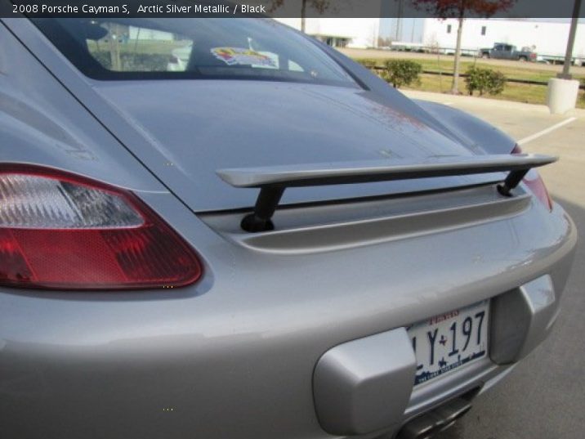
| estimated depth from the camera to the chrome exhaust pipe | 231 cm. |
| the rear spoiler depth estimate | 204 cm. |
